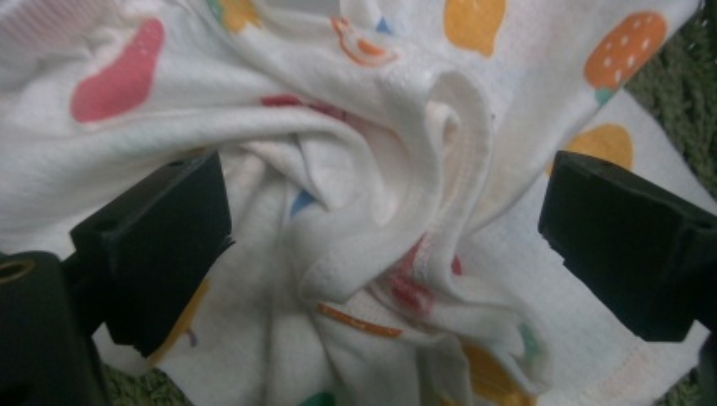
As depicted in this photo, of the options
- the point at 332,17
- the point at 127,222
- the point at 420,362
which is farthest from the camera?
the point at 420,362

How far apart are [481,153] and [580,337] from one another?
7.5 centimetres

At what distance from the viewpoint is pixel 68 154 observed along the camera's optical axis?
0.314 ft

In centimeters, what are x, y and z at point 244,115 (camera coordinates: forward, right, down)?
(9.9, -3.1, -2.4)

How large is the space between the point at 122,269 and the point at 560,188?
9.1cm

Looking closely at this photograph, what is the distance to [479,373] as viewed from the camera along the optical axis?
0.11 metres

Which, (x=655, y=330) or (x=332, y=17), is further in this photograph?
(x=332, y=17)

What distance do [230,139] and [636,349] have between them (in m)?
0.14

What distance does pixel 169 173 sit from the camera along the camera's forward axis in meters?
0.08

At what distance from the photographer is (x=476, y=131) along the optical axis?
93mm

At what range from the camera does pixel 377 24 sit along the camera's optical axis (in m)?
0.10

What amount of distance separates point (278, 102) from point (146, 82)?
3.6 cm

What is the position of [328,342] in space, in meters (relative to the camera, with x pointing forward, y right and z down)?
(0.108, -0.009, 0.041)

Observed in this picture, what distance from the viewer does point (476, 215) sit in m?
0.10

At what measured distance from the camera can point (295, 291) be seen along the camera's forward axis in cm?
10.9

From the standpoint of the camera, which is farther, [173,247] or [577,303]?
[577,303]

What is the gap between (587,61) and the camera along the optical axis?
0.342ft

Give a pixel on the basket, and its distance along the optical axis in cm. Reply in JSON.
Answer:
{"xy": [677, 93], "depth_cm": 13.0}
